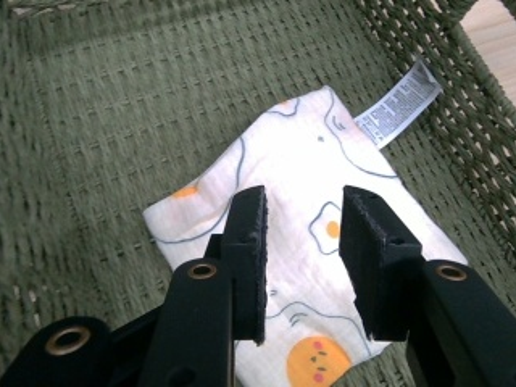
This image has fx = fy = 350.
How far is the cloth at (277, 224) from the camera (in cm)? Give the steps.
Physical span ≈ 14.2 cm
Edge pixels: (223, 155), (379, 353)
Span in the image = √((379 − 223)² + (353 − 155)²) = 252 px
Depth = focal length × physical span ÷ span in the image = 350 × 14.2 ÷ 252 = 19.7 cm
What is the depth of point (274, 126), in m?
0.21
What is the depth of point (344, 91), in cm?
26.7
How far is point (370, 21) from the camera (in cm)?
28.2
